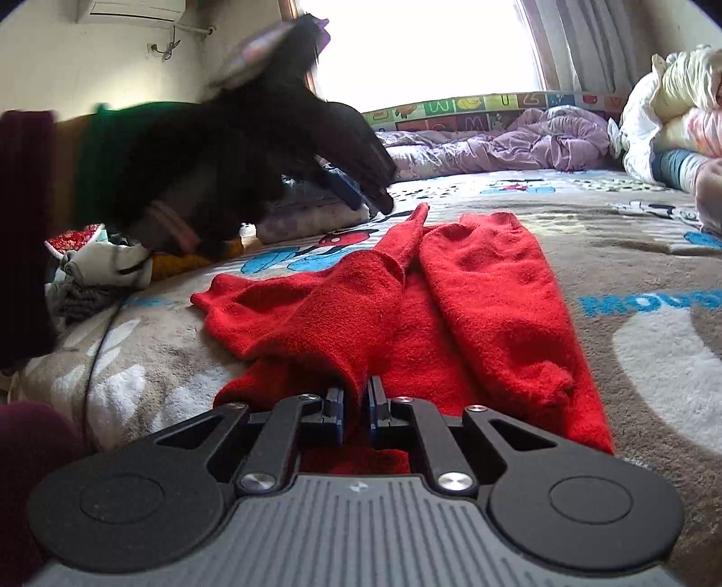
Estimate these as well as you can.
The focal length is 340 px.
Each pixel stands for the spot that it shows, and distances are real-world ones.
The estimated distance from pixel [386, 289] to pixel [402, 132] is 65 inches.
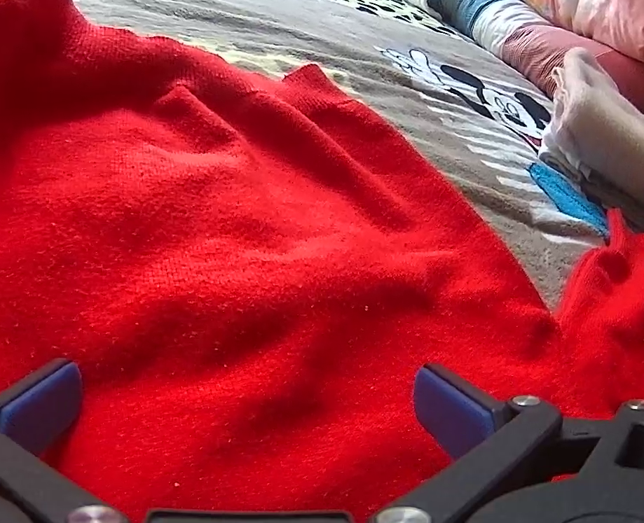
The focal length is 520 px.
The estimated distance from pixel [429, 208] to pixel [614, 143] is 10 inches.
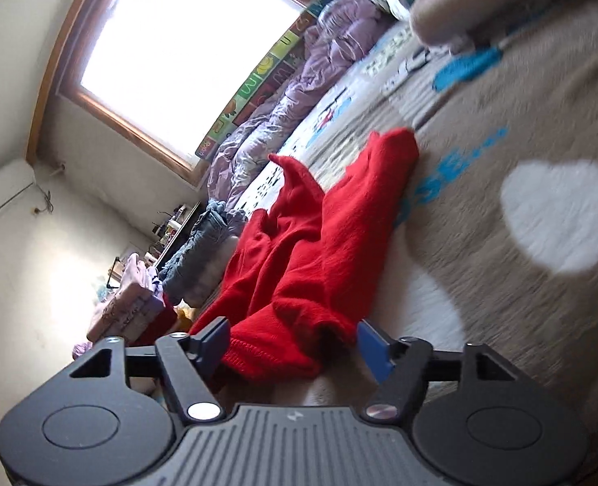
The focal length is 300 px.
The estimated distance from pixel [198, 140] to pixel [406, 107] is 76 inches.
